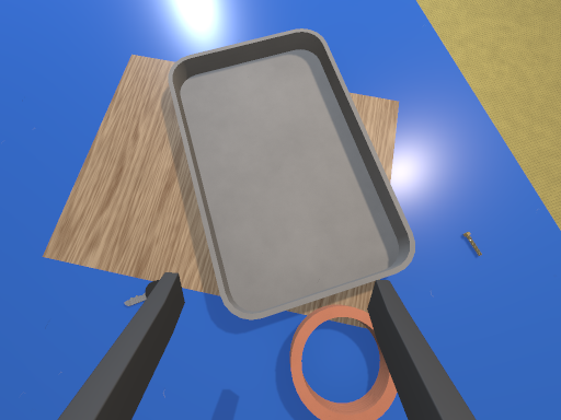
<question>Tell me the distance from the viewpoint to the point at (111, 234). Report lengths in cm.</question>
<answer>approx. 29.2 centimetres</answer>
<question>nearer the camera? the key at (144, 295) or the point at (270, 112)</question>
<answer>the key at (144, 295)</answer>
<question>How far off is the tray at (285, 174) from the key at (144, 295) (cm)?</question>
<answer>approx. 19.1 centimetres</answer>
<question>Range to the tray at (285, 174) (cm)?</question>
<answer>approx. 30.8 centimetres</answer>
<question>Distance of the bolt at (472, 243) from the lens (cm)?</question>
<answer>approx. 28.7 centimetres</answer>
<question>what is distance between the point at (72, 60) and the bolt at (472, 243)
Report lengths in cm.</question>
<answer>approx. 52.4 centimetres</answer>
